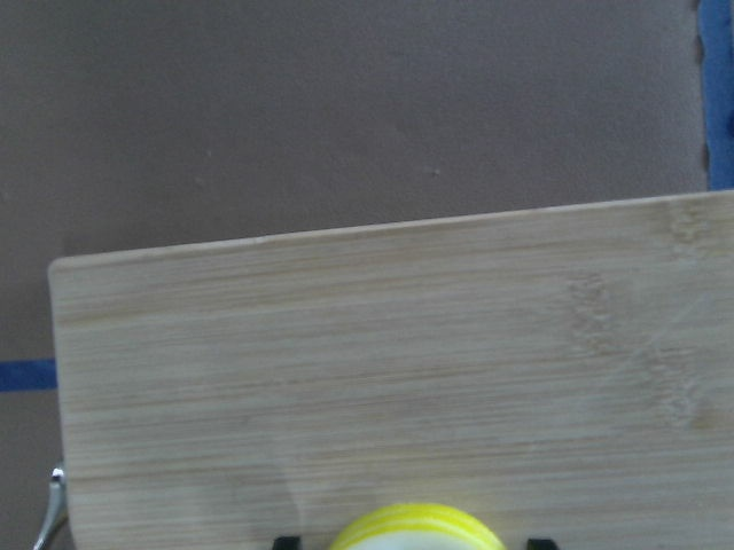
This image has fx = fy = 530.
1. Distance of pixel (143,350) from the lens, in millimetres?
approx. 157 millimetres
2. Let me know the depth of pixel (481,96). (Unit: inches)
approx. 6.6 inches
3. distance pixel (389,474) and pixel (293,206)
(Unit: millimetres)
approx. 88 millimetres
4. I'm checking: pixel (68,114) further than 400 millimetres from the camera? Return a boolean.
false
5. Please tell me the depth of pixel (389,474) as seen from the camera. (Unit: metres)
approx. 0.153 metres
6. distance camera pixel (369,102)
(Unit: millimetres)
approx. 171 millimetres
